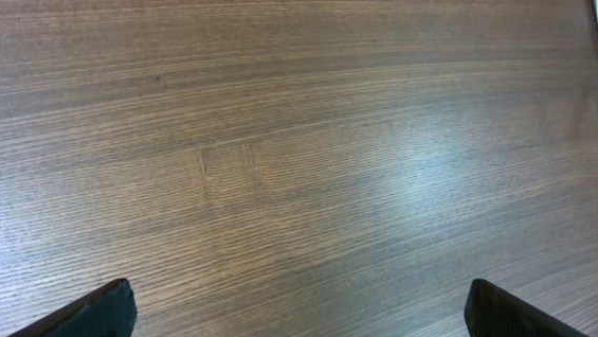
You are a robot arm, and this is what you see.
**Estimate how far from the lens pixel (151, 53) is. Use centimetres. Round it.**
25 cm

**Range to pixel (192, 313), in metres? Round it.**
0.23 m

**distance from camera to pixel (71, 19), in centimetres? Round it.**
24 cm

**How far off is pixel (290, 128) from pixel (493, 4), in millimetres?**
294 mm

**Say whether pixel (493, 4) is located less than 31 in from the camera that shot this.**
yes

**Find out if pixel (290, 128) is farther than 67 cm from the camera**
no

